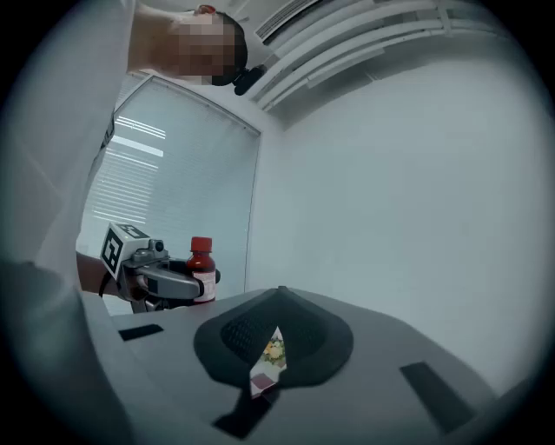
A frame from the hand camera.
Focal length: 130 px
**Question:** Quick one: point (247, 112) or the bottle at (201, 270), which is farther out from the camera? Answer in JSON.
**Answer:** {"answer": "point (247, 112)"}

